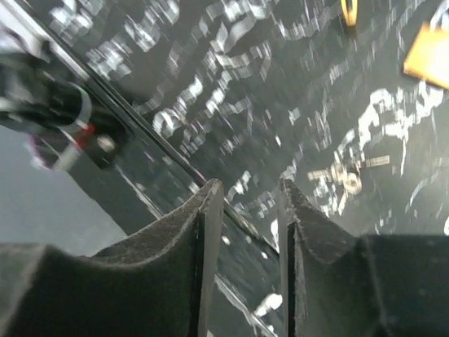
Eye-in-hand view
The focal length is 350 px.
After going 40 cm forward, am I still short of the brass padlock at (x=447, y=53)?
no

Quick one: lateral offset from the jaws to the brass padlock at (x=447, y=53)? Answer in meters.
right 0.196 m

